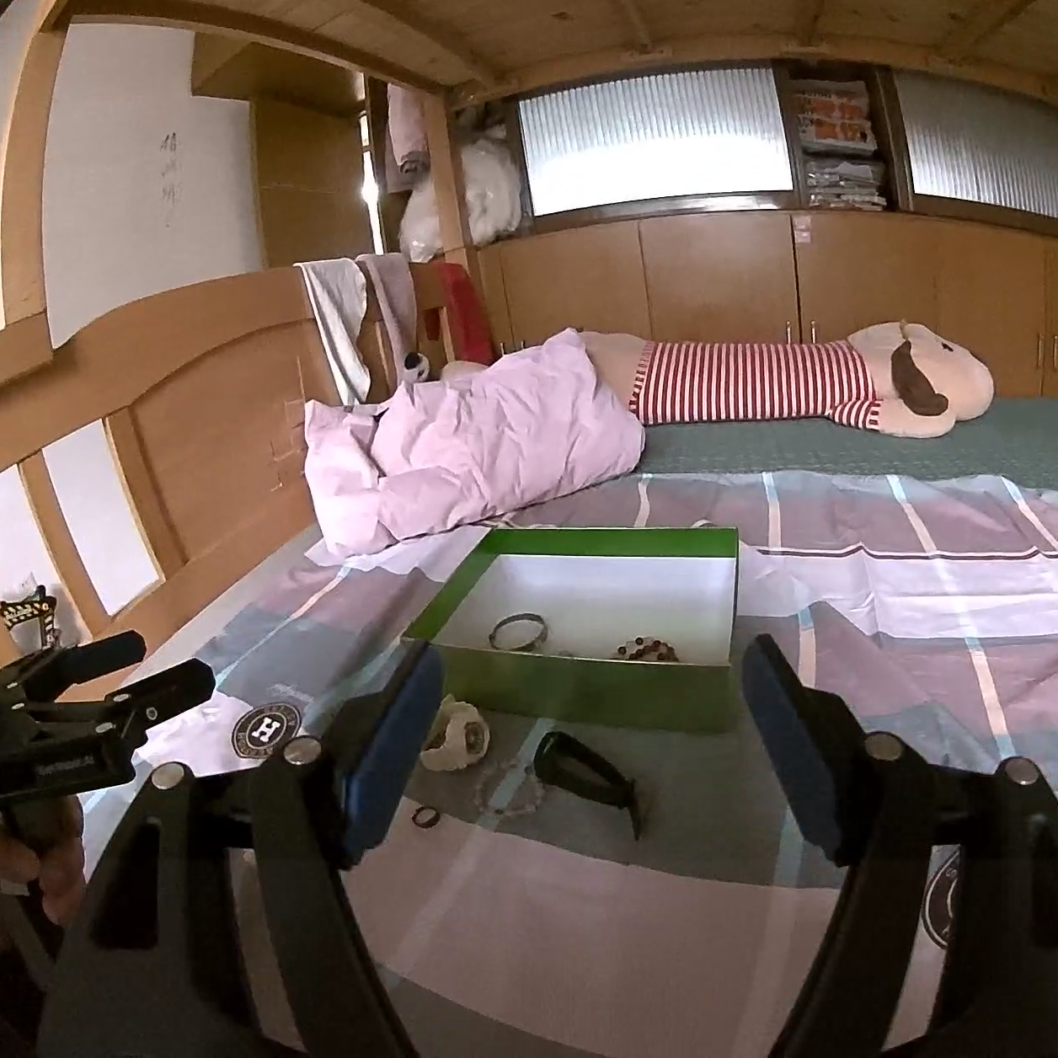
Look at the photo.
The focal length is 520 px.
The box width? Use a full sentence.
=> The physical width of the box comes out to 29.7 cm.
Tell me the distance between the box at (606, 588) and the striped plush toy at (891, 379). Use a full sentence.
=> Measured in 3D, the distance from the box at (606, 588) to the striped plush toy at (891, 379) is 75.5 cm.
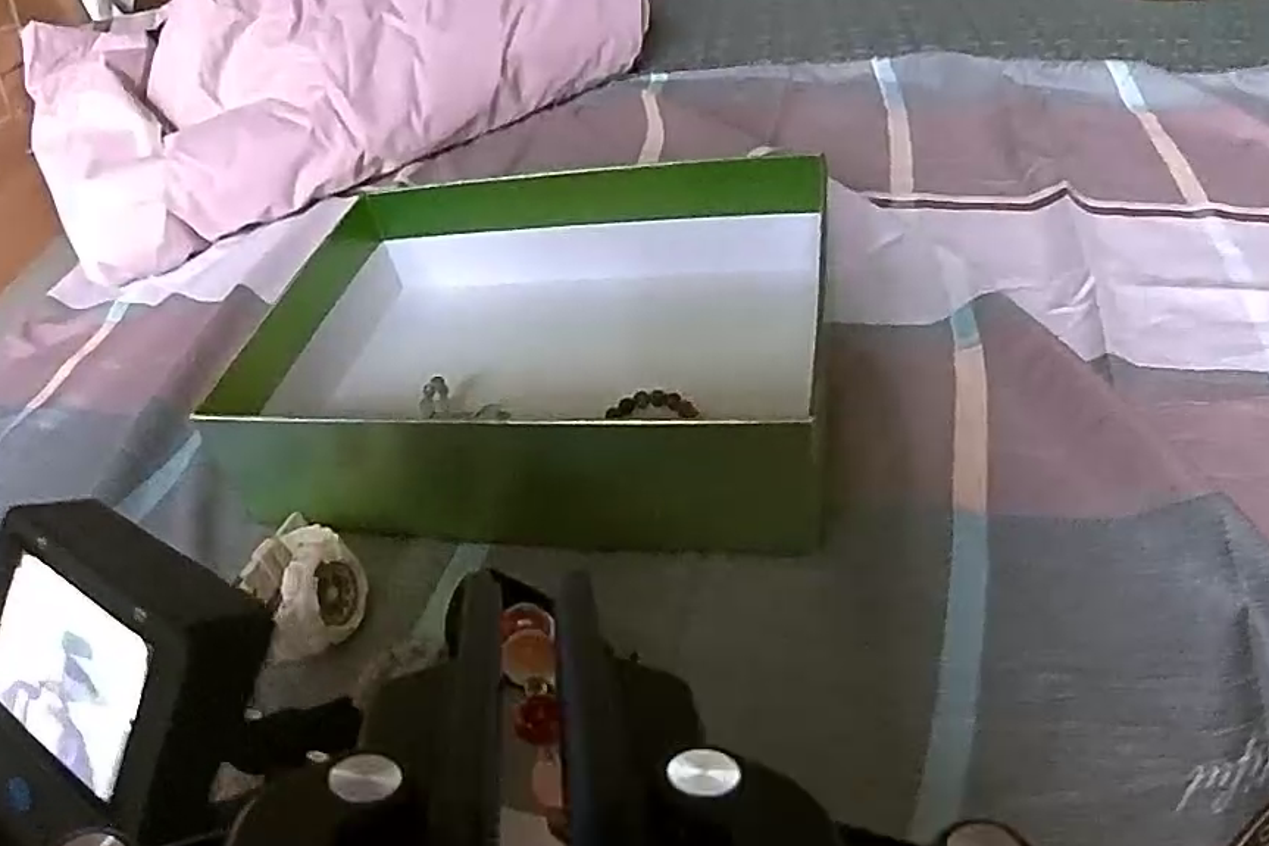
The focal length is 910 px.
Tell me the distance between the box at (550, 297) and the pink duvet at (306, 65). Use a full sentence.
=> Measured in 3D, the distance from the box at (550, 297) to the pink duvet at (306, 65) is 32.2 cm.
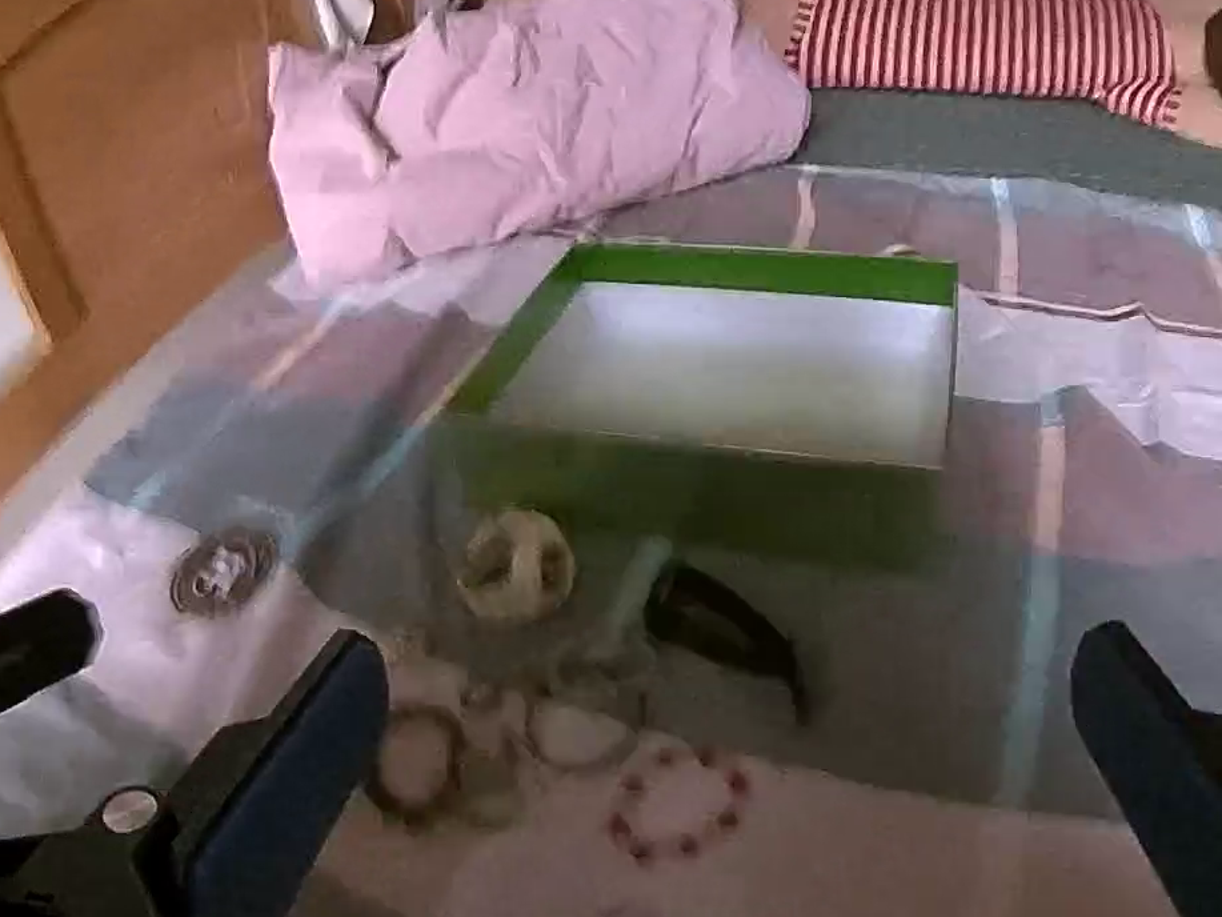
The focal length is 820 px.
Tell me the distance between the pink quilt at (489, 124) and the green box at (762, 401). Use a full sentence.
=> Measured in 3D, the distance from the pink quilt at (489, 124) to the green box at (762, 401) is 40.8 cm.
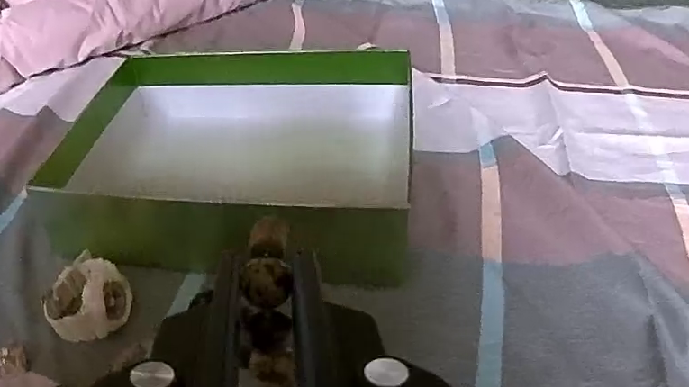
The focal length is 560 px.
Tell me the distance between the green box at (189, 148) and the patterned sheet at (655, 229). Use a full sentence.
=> Measured in 3D, the distance from the green box at (189, 148) to the patterned sheet at (655, 229) is 41.1 cm.
